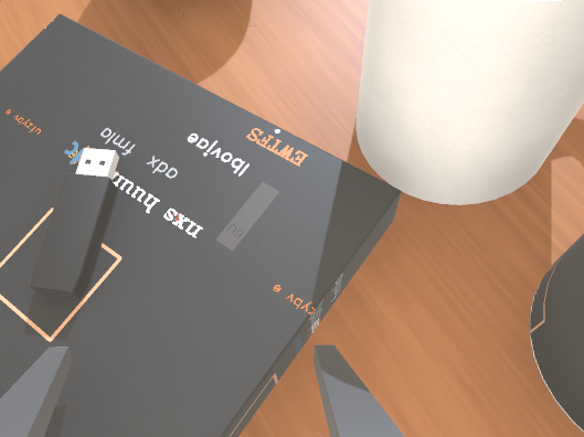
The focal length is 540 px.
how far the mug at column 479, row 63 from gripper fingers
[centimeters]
11 cm
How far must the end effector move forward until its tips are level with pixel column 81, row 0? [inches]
6 in
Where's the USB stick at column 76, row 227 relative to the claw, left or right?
Left
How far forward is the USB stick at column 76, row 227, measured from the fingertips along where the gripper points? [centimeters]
3 cm
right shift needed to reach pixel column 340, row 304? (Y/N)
Y
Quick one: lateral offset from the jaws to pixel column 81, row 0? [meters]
Left by 0.06 m
